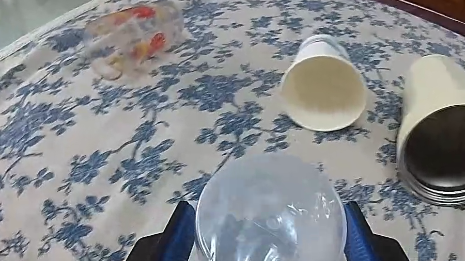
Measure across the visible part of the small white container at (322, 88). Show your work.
Real size ≈ 6.7 cm
Opposite edges: (285, 109), (353, 65)
Size in the image = √((353 − 285)² + (109 − 65)²) = 81 px
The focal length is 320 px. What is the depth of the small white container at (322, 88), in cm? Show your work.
Distance from the camera = focal length × real size ÷ size in the image = 320 × 6.7 ÷ 81 = 26.5 cm
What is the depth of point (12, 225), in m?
0.162
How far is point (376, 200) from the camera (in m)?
0.224
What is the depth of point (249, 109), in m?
0.284
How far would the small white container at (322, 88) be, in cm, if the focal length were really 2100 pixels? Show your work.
Distance from the camera = focal length × real size ÷ size in the image = 2100 × 6.7 ÷ 81 = 173.7 cm
